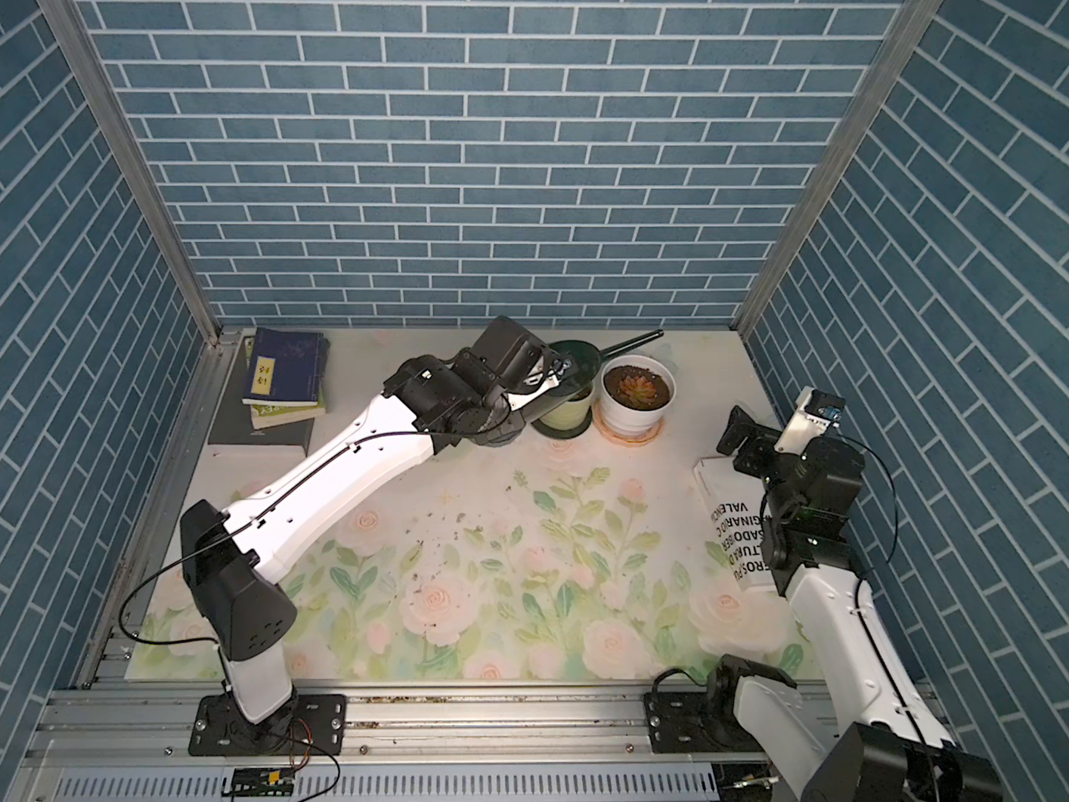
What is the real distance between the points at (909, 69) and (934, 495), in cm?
62.3
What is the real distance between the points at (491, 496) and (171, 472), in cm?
59.9
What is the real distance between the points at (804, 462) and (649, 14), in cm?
64.6
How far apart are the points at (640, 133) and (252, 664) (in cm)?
94.1
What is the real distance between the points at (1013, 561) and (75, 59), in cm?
140.5
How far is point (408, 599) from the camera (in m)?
0.86
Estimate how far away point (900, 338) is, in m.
0.83
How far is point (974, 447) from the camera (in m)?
0.71
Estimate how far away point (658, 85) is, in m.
0.87
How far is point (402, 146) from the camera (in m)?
0.94
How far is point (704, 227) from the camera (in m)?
1.07
